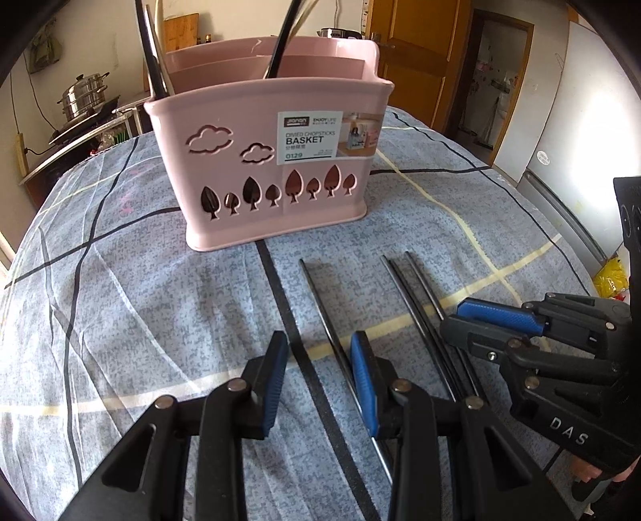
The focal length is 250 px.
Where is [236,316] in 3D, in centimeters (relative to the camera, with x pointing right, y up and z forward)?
(-4.5, -2.3, 13.2)

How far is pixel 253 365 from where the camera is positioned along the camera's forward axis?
0.094 m

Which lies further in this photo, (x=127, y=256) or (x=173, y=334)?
(x=127, y=256)

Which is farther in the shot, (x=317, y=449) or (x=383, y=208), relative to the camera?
(x=383, y=208)

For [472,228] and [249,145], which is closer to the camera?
[249,145]

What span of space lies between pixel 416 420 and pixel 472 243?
0.177m

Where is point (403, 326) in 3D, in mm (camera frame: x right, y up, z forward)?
(51, -30, 137)

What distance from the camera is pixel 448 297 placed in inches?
5.88

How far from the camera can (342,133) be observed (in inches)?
5.22

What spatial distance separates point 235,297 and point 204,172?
77 millimetres

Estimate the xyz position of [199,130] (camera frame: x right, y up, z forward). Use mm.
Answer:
(-61, 75, 101)

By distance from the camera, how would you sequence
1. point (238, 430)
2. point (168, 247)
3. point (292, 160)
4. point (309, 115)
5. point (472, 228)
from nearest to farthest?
point (238, 430), point (309, 115), point (292, 160), point (168, 247), point (472, 228)

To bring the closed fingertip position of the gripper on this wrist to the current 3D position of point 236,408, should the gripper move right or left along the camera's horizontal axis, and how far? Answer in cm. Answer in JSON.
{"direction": "left", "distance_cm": 2.6}

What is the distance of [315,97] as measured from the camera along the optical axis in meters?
0.107

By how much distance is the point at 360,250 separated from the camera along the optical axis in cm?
16.9

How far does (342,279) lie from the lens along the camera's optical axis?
0.153m

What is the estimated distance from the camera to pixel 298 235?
175 millimetres

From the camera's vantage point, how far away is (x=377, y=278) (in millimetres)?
156

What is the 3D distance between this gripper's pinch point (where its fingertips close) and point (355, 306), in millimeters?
30

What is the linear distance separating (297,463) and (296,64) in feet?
0.749

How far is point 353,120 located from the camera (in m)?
0.126

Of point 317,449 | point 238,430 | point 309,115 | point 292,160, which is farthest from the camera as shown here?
point 292,160

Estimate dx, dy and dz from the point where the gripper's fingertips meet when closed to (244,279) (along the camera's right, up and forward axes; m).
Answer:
(-0.044, 0.032, 0.017)

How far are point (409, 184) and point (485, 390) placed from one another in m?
0.204

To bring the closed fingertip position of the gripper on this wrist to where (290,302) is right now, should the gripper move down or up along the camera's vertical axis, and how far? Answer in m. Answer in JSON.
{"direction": "up", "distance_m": 0.019}

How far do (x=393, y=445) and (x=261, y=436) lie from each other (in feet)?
0.231

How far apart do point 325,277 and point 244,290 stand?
5.0 cm
